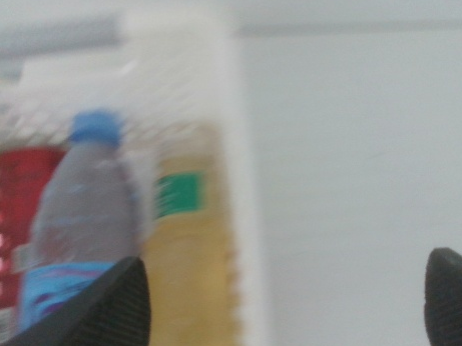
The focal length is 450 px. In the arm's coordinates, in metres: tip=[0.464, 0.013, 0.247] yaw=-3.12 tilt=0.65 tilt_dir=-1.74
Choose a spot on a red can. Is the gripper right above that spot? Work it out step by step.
Red can: at (15, 211)
Going straight down, the gripper lands at: (239, 296)
Error right in the picture ~ -0.155 m
Error up in the picture ~ 0.061 m
Picture right, in the arm's axes = (cos(yaw), sin(yaw)) = (cos(-3.12), sin(-3.12)) = (-1.000, -0.022)
Picture up, in the arm's axes = (-sin(yaw), cos(yaw)) = (0.022, -1.000)
Move = error right * picture right + error up * picture up = -0.155 * (-1.000, -0.022) + 0.061 * (0.022, -1.000) = (0.156, -0.058) m
New position = tip + move = (0.464, 0.013) + (0.156, -0.058) = (0.620, -0.045) m
Length of the move = sqrt(0.156**2 + (-0.058)**2) = 0.166 m
Lined up (within 0.02 m)? 0.166 >= 0.02, so no
